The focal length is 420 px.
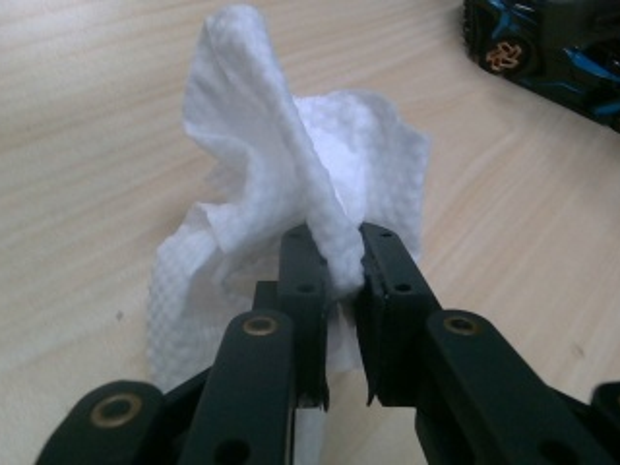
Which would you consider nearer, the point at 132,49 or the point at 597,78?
the point at 132,49

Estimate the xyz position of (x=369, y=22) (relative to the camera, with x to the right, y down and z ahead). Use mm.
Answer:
(30, -106, 213)

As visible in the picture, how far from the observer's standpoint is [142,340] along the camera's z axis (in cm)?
10.3

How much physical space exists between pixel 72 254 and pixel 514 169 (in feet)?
0.61

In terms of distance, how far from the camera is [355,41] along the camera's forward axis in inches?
7.93

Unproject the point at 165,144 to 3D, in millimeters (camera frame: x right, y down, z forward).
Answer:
(-49, -30, 140)

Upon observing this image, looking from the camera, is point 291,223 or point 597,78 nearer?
point 291,223

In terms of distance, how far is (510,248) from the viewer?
17.5cm

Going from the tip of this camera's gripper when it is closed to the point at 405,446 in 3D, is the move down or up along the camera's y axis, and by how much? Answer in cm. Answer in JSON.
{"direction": "down", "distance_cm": 5.5}

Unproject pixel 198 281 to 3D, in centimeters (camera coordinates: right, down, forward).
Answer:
(-2.6, 1.2, 9.8)

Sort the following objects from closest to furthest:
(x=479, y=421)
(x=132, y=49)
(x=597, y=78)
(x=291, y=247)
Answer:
(x=479, y=421) → (x=291, y=247) → (x=132, y=49) → (x=597, y=78)

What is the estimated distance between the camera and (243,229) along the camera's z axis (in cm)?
9.9

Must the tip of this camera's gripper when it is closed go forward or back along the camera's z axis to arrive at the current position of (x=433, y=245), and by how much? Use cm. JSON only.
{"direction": "forward", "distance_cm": 4.7}

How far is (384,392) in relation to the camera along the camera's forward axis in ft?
0.26

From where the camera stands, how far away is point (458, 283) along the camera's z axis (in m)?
0.16

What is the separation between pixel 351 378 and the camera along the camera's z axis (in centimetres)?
11.9

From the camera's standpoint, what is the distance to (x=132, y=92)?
0.474 feet

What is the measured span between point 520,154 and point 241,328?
186mm

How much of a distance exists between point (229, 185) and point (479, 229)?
10.9 cm

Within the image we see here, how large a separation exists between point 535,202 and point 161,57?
17.1 centimetres

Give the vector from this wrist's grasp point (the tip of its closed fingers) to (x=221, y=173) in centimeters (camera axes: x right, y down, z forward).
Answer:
(-3.1, -2.4, 0.3)

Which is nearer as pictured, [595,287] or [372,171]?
[372,171]

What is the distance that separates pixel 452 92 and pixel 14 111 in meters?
0.18

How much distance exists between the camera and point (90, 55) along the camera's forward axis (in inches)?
5.72

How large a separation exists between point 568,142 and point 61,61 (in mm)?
238

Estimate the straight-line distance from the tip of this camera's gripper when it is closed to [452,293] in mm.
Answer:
62

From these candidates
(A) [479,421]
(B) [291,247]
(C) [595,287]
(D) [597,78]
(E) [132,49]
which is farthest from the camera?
(D) [597,78]
